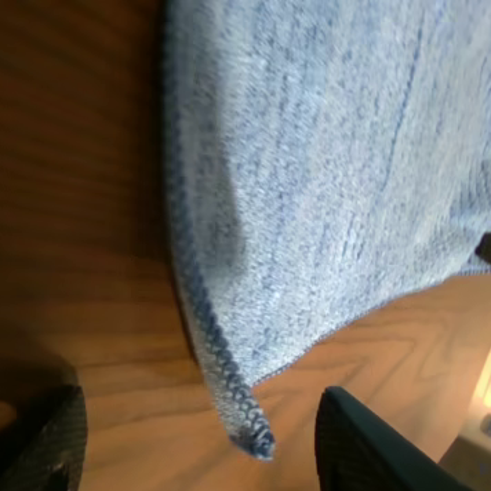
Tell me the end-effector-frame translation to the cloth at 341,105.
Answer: It's 4.6 cm right, 5.1 cm up and 7.4 cm forward in the gripper's frame.
